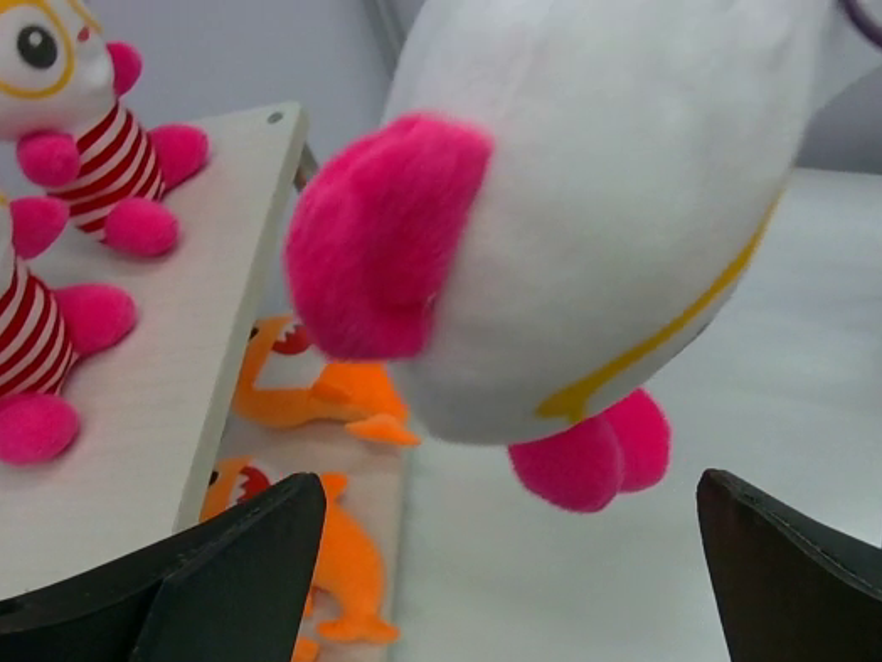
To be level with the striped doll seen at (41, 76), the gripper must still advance 27 centimetres.
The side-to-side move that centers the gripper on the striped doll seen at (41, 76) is 25 centimetres left.
